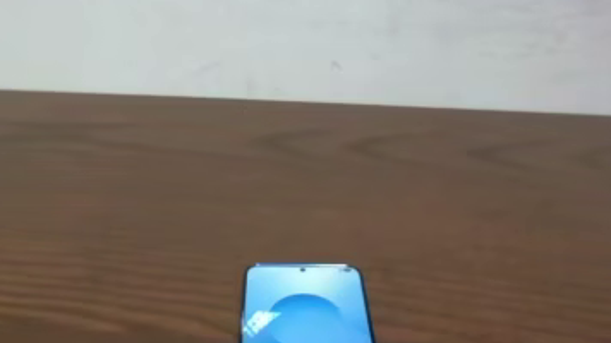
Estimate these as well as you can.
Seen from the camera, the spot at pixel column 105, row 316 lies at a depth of 0.318 m.
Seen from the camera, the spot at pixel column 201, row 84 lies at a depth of 0.598 m.
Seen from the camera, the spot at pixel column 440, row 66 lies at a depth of 0.592 m.
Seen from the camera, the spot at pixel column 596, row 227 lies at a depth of 0.435 m.
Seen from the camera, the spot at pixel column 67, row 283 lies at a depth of 0.341 m.
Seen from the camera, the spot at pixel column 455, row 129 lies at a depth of 0.570 m.
